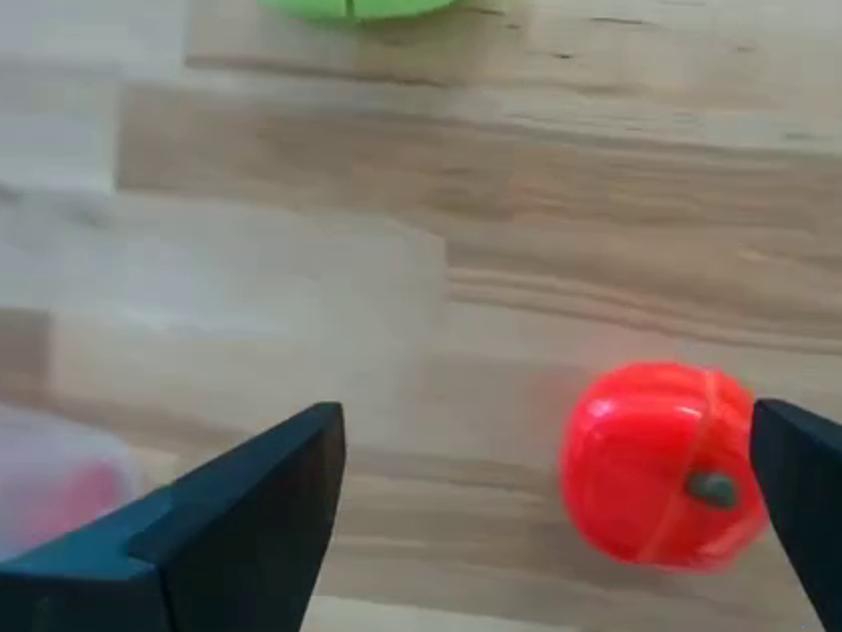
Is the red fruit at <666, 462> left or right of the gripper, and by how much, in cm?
right 3.3 centimeters

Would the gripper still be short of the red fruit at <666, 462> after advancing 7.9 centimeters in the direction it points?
no

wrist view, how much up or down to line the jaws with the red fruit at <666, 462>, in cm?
down 3.3 centimeters

